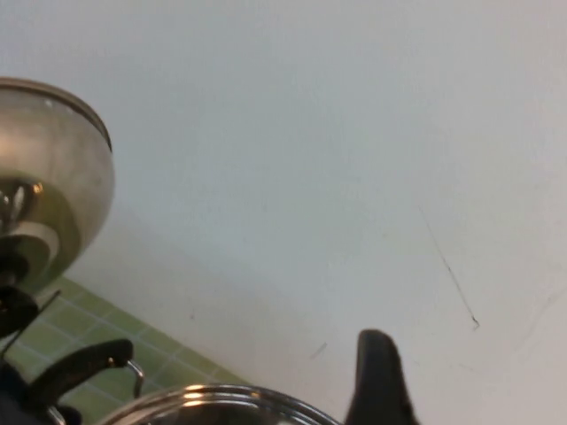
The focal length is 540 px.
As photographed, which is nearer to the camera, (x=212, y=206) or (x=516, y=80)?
(x=516, y=80)

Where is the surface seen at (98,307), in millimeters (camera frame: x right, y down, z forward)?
(-203, 93, 600)

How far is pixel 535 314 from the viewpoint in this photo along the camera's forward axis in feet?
1.387

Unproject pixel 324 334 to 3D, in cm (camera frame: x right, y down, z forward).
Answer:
(4.1, 10.5, 51.3)

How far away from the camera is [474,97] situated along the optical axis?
15.31 inches

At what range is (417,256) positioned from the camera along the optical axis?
447mm

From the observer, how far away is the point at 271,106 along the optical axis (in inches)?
17.90

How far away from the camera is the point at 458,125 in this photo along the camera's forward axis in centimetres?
39.9

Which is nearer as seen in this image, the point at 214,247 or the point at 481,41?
the point at 481,41

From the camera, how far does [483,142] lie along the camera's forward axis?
1.301 ft

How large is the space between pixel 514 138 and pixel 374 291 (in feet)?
0.563

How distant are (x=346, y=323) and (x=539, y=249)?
178mm

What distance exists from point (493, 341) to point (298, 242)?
0.600ft

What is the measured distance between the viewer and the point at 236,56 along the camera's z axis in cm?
45.1

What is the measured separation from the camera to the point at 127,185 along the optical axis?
0.551 m

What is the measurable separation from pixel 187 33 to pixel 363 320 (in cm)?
29.7

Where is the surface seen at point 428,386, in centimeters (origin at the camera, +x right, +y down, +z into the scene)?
(13.1, 14.6, 48.4)

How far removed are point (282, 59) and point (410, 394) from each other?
1.042ft

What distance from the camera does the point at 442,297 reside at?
0.450 meters

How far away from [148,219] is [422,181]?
28.2cm
